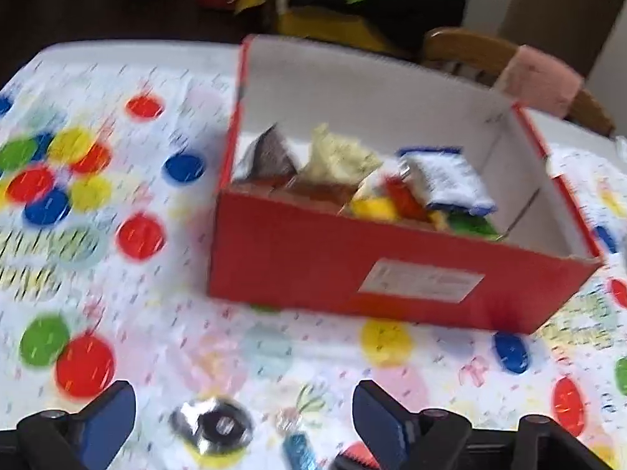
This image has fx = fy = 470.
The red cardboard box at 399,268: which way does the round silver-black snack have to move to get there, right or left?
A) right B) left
A)
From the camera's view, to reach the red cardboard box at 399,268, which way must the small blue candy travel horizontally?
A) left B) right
B)
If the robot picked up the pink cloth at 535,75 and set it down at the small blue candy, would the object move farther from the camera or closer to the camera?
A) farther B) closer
B)
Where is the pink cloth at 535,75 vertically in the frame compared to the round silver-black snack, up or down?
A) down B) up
B)
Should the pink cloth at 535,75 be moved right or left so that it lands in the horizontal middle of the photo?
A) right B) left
B)
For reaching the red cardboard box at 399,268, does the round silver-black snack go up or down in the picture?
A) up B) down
A)
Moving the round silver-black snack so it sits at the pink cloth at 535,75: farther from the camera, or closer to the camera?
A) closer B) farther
B)
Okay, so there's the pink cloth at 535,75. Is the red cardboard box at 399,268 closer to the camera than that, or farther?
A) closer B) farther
A)
